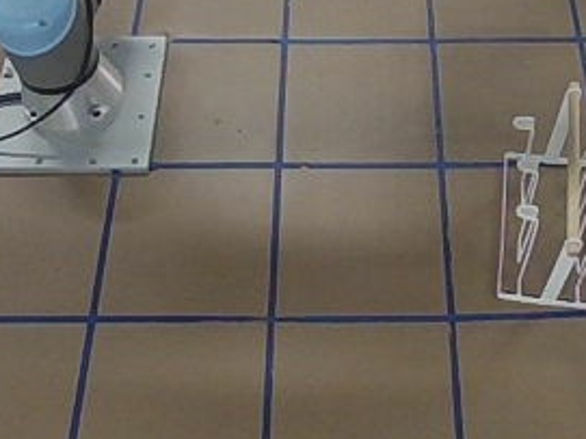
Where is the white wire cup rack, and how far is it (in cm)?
(550, 208), 113.8 cm
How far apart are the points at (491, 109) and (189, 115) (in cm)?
46.6
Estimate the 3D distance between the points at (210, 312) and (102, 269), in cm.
16.7
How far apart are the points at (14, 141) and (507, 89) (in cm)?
75.0
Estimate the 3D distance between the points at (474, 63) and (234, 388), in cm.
62.5
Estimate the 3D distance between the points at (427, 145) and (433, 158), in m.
0.022
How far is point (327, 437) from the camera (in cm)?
98.5
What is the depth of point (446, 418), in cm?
99.7
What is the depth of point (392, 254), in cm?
110.9
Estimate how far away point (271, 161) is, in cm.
118.4
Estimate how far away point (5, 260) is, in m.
1.104
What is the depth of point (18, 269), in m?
1.097
